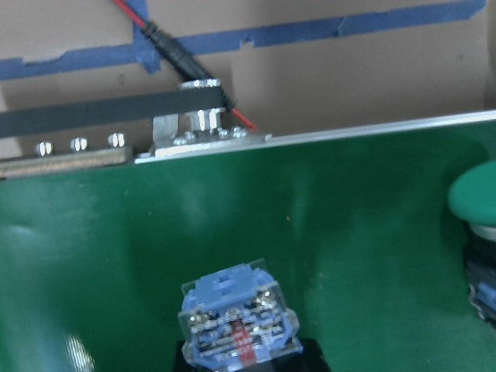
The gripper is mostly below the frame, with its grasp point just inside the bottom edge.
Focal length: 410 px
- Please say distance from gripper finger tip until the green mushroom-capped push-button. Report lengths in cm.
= 11.4
